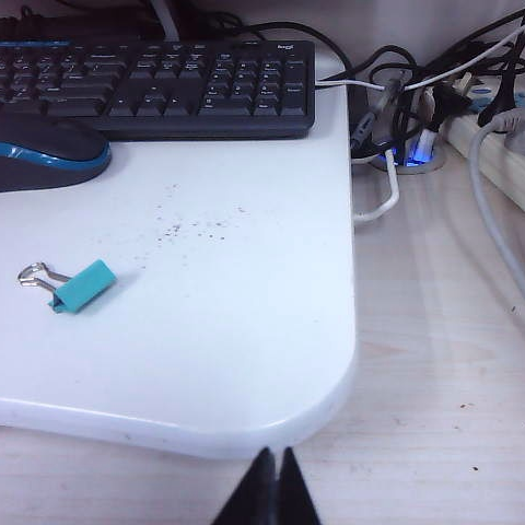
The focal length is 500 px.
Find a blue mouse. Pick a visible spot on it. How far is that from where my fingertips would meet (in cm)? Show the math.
Where the fingertips would meet: at (280, 454), depth ~ 9.6 cm
Blue mouse: at (20, 152), depth ~ 28.9 cm
Ahead = object depth - fingertip depth = 28.9 - 9.6 = 19.3 cm
Right of the fingertips ~ -16.9 cm
Down from the fingertips ~ -10.0 cm
Total distance = sqrt(ahead**2 + right**2 + down**2) = sqrt(19.3**2 + (-16.9)**2 + (-10.0)**2) = 27.5 cm
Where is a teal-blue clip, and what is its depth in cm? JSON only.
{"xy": [81, 289], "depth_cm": 21.9}
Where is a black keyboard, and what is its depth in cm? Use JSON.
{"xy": [139, 90], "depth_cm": 37.1}
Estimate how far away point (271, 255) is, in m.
0.255
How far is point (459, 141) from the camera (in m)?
0.456
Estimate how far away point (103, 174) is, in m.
0.320
